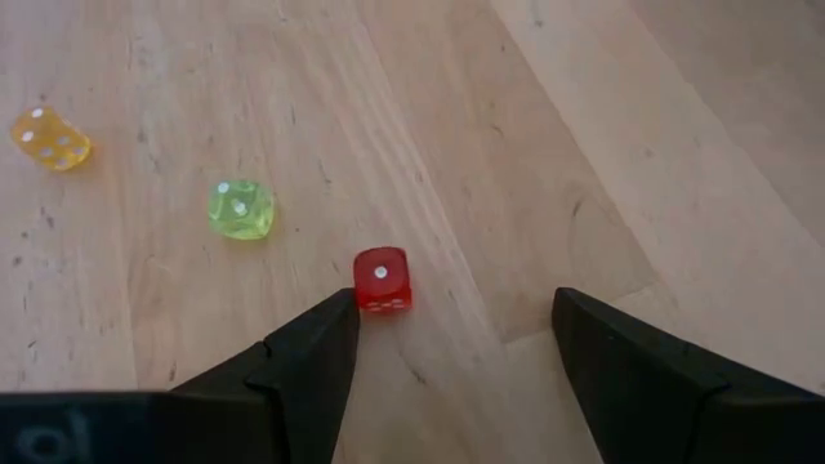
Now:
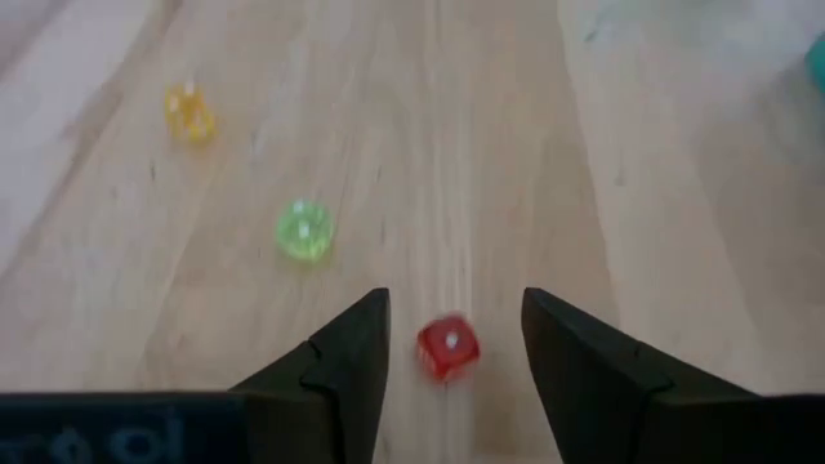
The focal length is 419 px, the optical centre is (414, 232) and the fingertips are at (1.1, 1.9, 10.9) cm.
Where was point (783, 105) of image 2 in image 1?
out of view
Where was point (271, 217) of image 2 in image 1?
[199, 209]
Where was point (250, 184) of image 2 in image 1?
[162, 186]
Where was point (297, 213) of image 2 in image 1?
[224, 193]
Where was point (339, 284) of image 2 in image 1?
[305, 248]
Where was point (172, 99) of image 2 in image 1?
[22, 132]
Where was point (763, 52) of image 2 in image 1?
out of view
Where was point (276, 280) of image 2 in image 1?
[235, 270]
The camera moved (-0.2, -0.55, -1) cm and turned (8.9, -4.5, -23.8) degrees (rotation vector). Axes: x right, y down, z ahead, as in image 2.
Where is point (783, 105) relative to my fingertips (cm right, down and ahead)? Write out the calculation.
Match in image 1: out of view, so can't triangulate
Estimated depth ≈ 19.5 cm
Right of the camera ≈ 17.4 cm
Down from the camera ≈ -6.0 cm
From the fingertips = (right, down, depth) - fingertips = (17.4, -6.0, 19.5) - (1.1, 1.9, 10.9) = (16.3, -7.9, 8.6) cm
Between the fingers? no
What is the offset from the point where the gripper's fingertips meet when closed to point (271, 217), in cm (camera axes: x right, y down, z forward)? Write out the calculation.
Match in image 1: (199, 209)
Lens distortion: small
With the camera's turn undone = (199, 209) rotated by (-8.9, 4.5, 23.8) degrees = (253, 197)
Parallax in y = 197 - 217 = -20 px
Pixels from centre = 197 - 232 = -35 px
Depth = (focal length * move down - pixels from centre * move ahead) / parallax = (419 * (-0.55) - (-35) * (-1)) / (-20) = (-230.45 - 35) / (-20) = -265.45 / (-20) = 13.3 cm
Right of the camera = (x - centre x) * depth / focal length = (271 - 414) * 13.3 / 419 = -4.5 cm
Down from the camera = (y - centre y) * depth / focal length = (217 - 232) * 13.3 / 419 = -0.5 cm
From the fingertips = (right, down, depth) - fingertips = (-4.5, -0.5, 13.3) - (1.1, 1.9, 10.9) = (-5.6, -2.4, 2.4) cm
Between the fingers? no
